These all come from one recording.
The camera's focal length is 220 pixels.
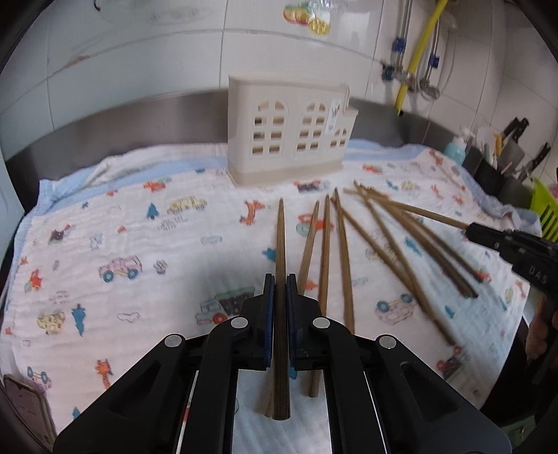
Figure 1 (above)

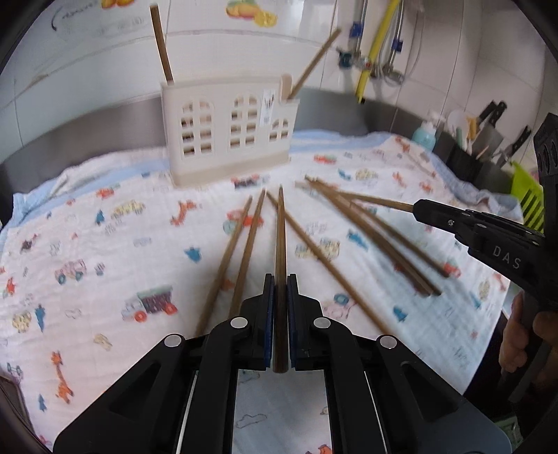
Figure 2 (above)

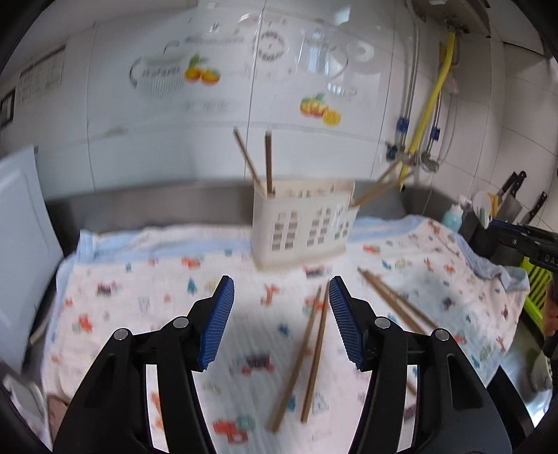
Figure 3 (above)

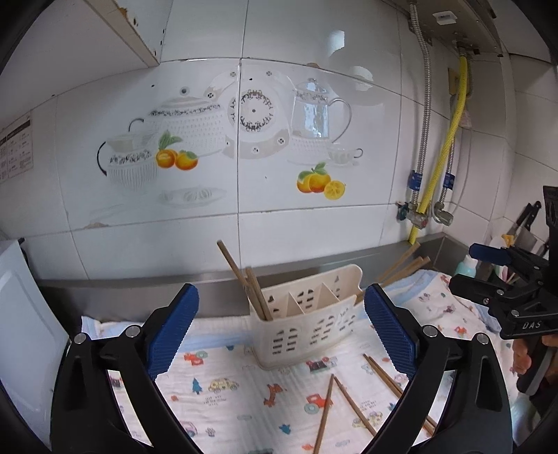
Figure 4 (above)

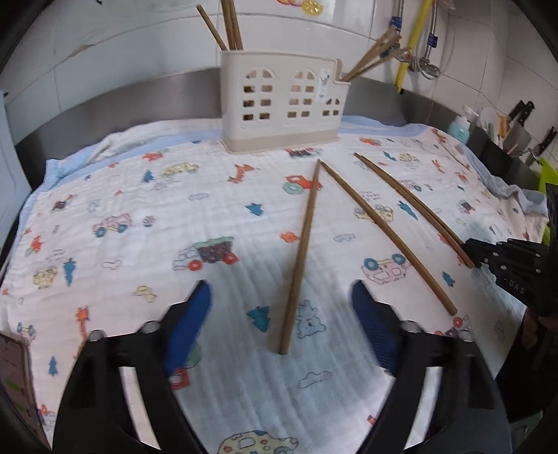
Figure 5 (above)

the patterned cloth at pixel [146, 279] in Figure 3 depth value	300 mm
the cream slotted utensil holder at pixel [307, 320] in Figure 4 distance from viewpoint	268 mm
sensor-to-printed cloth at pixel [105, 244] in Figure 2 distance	180 mm
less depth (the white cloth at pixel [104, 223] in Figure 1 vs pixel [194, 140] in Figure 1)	the white cloth at pixel [104, 223] in Figure 1
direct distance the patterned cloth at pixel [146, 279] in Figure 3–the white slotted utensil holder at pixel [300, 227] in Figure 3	270 mm
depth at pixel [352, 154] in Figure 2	420 mm
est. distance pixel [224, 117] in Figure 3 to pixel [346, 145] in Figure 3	279 mm
